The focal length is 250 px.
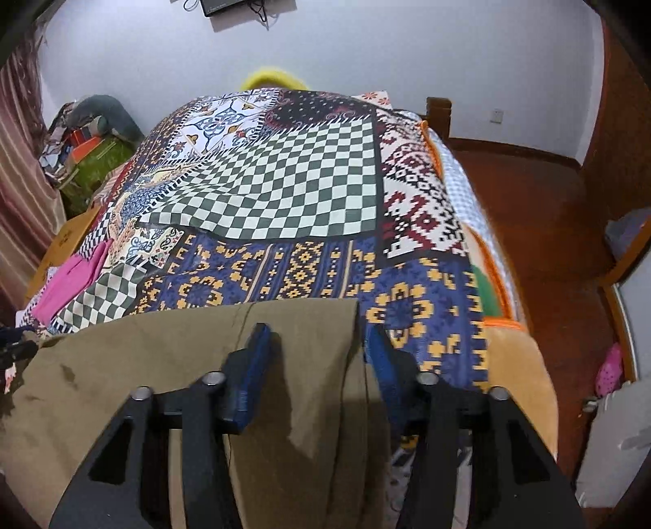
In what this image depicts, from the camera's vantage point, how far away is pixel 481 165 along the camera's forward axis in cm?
110.4

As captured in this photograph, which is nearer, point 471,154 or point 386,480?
point 386,480

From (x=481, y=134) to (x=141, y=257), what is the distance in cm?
164.5

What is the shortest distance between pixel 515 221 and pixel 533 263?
23.4cm

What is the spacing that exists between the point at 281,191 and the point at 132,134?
160.1 cm

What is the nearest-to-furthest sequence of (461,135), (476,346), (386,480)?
(386,480)
(476,346)
(461,135)

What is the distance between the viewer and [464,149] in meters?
1.192

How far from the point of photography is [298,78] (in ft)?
3.203

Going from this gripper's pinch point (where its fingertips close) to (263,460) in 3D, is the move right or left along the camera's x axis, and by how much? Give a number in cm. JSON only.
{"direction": "left", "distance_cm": 2.6}

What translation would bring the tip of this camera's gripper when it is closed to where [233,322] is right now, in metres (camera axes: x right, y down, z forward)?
(-0.048, -0.007, 0.004)

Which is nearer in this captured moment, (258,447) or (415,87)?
(258,447)

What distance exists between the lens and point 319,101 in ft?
1.140

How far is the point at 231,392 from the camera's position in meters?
0.072

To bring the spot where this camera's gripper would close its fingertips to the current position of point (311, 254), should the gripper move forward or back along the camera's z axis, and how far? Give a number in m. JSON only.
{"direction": "forward", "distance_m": 0.076}

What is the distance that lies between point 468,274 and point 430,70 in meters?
1.302

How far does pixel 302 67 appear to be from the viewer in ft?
3.032

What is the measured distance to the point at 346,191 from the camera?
23.2cm

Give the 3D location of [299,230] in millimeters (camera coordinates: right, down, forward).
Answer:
(-17, -36, 227)

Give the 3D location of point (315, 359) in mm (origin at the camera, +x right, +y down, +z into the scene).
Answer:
(-1, 42, 113)

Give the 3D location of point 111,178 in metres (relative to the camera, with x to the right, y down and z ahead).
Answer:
(-0.870, -0.386, 0.737)

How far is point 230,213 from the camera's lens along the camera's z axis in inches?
10.19

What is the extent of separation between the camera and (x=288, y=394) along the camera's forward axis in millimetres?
103

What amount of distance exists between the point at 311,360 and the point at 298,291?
0.077 m

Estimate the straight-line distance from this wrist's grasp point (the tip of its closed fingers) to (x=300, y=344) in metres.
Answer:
0.015

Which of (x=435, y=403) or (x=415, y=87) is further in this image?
(x=415, y=87)

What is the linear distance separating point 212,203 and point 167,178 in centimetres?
16.4

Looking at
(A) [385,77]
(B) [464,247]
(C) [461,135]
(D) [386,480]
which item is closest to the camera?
(D) [386,480]
